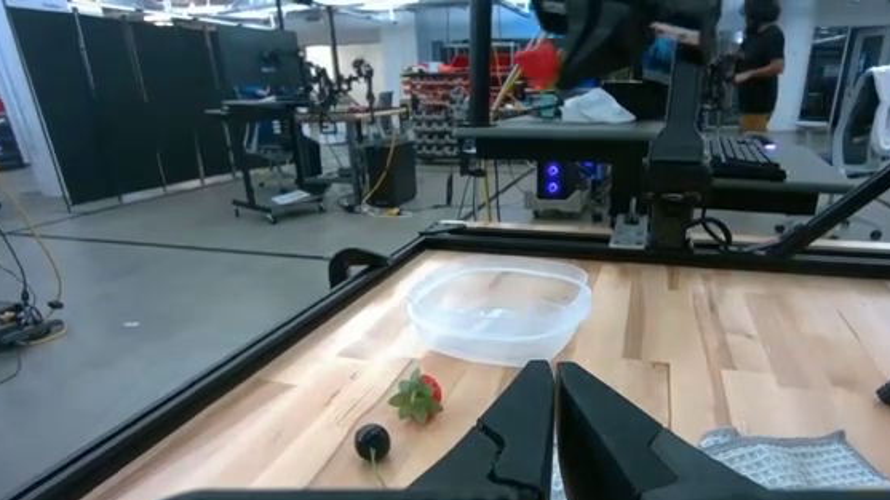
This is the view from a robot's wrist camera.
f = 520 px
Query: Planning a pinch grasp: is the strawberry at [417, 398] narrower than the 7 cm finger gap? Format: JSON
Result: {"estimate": true}
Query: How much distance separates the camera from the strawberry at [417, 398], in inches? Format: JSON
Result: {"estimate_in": 15.6}
